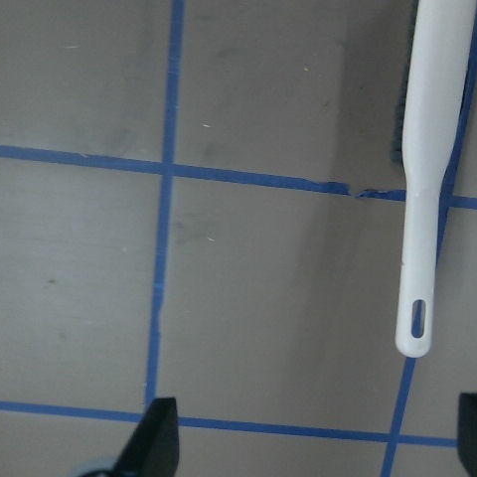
Q1. how far the beige brush at <432, 149> from gripper fingers
Reply in plain English.
A1. The fingertips are 23.8 cm from the beige brush at <432, 149>.

